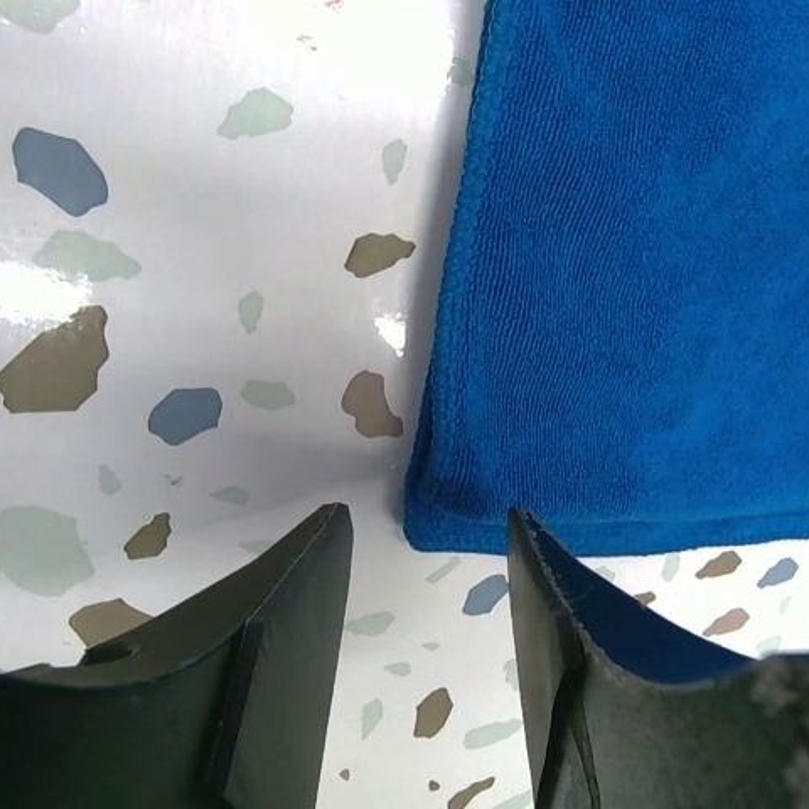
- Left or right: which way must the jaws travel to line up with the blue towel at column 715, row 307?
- Right
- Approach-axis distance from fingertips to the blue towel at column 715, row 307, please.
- 5.5 cm
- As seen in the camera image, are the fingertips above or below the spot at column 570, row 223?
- Below
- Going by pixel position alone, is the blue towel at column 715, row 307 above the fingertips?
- Yes
